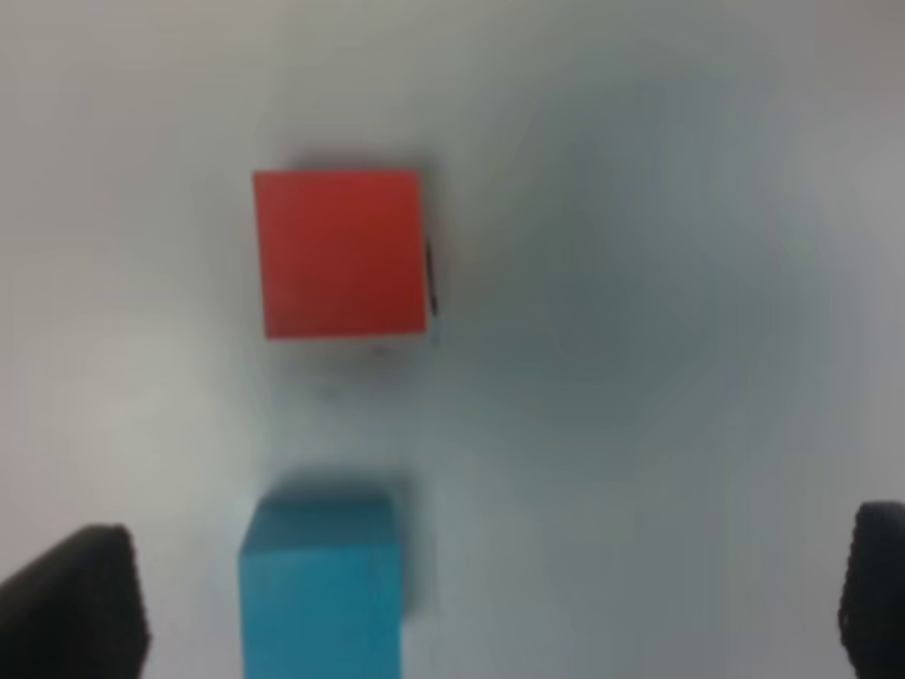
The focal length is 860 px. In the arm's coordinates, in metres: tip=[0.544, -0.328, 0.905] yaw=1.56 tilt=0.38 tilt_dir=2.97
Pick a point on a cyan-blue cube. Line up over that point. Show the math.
Cyan-blue cube: at (323, 587)
Going straight down, the gripper lands at: (417, 428)
Gap right in the picture ≈ -0.026 m
Gap up in the picture ≈ -0.034 m
Picture right, in the arm's axes = (cos(yaw), sin(yaw)) = (cos(1.56), sin(1.56)) = (0.011, 1.000)
Picture up, in the arm's axes = (-sin(yaw), cos(yaw)) = (-1.000, 0.011)
Move = gap right × picture right + gap up × picture up = -0.026 × (0.011, 1.000) + (-0.034) × (-1.000, 0.011) = (0.034, -0.026) m
Target = tip + move = (0.544, -0.328) + (0.034, -0.026) = (0.578, -0.354) m
Distance to move = √(0.034² + (-0.026)²) = 0.043 m
Lined up before moving (within 0.02 m)? 0.043 ≥ 0.02, so no
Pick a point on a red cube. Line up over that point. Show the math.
Red cube: at (340, 255)
Going straight down, the gripper lands at: (417, 428)
Gap right in the picture ≈ -0.022 m
Gap up in the picture ≈ 0.049 m
Picture right, in the arm's axes = (cos(yaw), sin(yaw)) = (cos(1.56), sin(1.56)) = (0.011, 1.000)
Picture up, in the arm's axes = (-sin(yaw), cos(yaw)) = (-1.000, 0.011)
Move = gap right × picture right + gap up × picture up = -0.022 × (0.011, 1.000) + 0.049 × (-1.000, 0.011) = (-0.049, -0.021) m
Target = tip + move = (0.544, -0.328) + (-0.049, -0.021) = (0.495, -0.349) m
Distance to move = √((-0.049)² + (-0.021)²) = 0.053 m
Lined up before moving (within 0.02 m)? 0.053 ≥ 0.02, so no
